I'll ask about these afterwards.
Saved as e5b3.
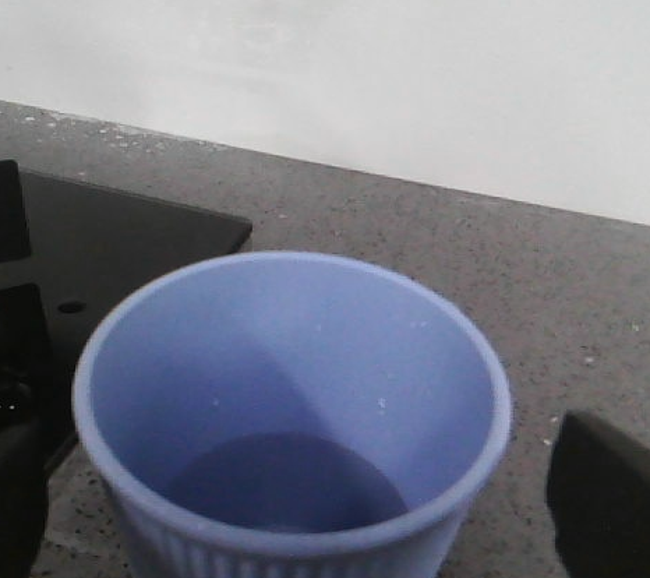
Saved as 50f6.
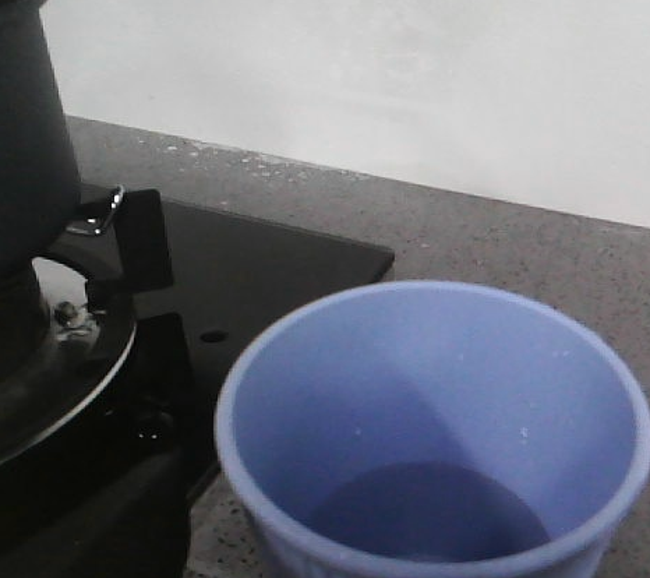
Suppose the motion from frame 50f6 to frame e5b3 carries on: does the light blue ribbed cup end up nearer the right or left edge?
left
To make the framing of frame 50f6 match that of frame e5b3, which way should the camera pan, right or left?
right
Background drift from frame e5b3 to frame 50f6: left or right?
right
